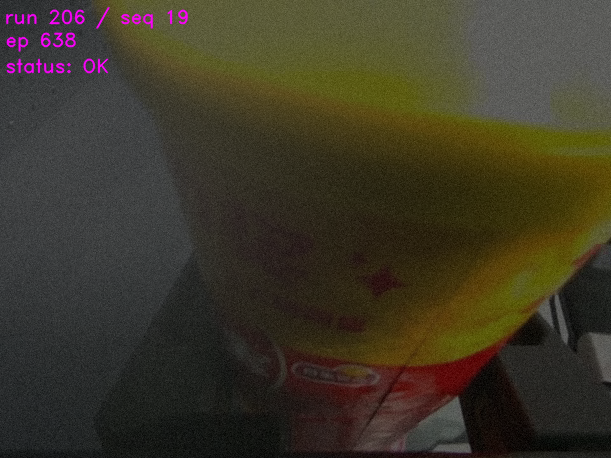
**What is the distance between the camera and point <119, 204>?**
The camera is 276 mm from point <119, 204>.

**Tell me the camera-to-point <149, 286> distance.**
Roughly 235 mm.

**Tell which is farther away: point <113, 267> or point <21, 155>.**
It's point <21, 155>.

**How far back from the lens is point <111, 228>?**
The camera is 262 mm from point <111, 228>.

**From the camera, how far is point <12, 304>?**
Its depth is about 225 mm.

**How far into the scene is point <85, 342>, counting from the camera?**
That's 213 mm.

